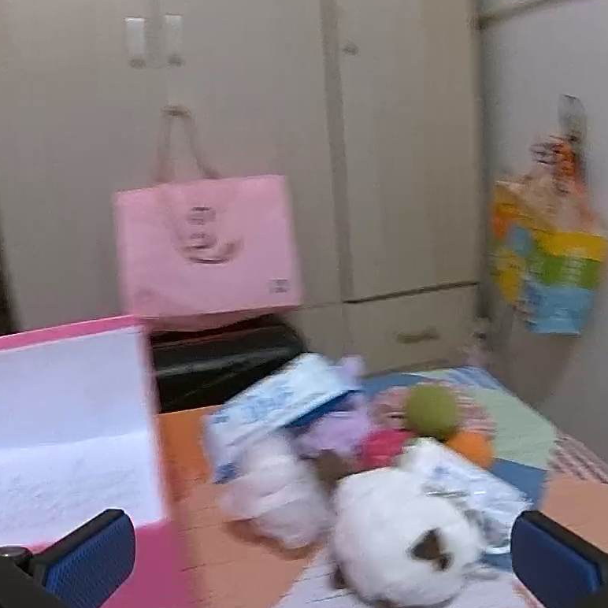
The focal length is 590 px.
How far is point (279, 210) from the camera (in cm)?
105.8
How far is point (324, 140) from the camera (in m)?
1.14
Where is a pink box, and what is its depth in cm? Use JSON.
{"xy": [5, 441], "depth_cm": 46.8}
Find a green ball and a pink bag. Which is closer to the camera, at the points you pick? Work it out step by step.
Green ball: pixel (430, 413), depth: about 41.5 cm
Pink bag: pixel (207, 253), depth: about 103.2 cm
Comparison: 41.5 < 103.2
Closer: green ball
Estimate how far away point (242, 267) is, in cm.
104.3
